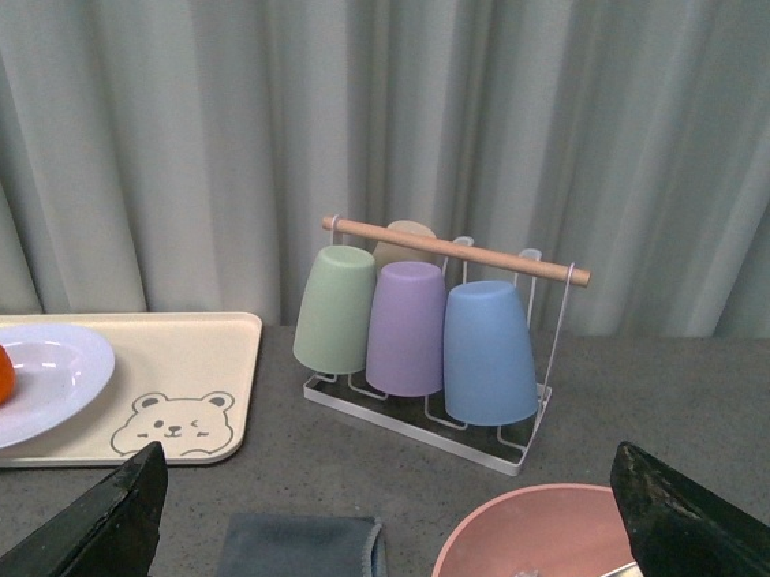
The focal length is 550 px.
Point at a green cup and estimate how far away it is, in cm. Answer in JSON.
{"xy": [340, 285], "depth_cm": 48.5}
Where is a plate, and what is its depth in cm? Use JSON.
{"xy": [64, 362], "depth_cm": 63.1}
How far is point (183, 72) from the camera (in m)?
0.56
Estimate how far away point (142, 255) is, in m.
0.69
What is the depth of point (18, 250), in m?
0.69
